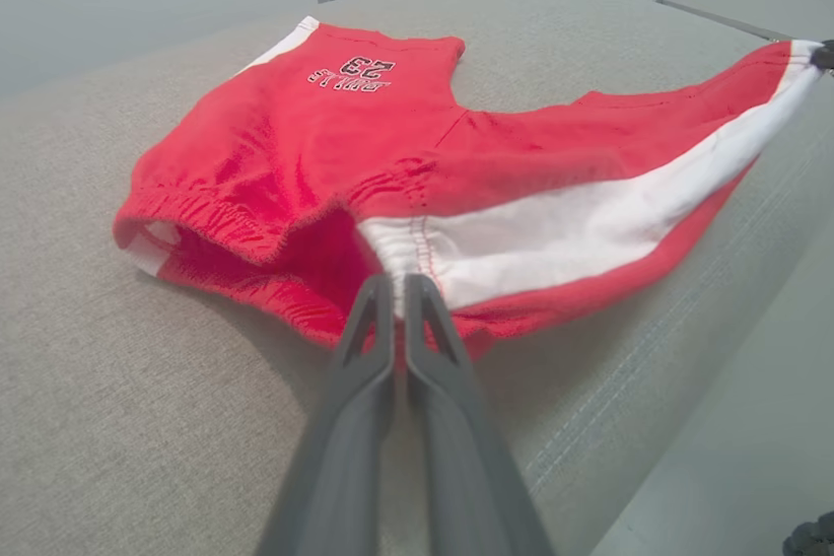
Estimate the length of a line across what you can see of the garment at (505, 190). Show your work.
Physical span ~ 26.0 cm
Opposite edges: (133, 173), (723, 201)
Span in pixels = sqrt((723 - 133)**2 + (201 - 173)**2) = 591 px
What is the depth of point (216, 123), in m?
0.257
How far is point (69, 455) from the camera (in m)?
0.180
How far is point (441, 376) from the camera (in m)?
0.077
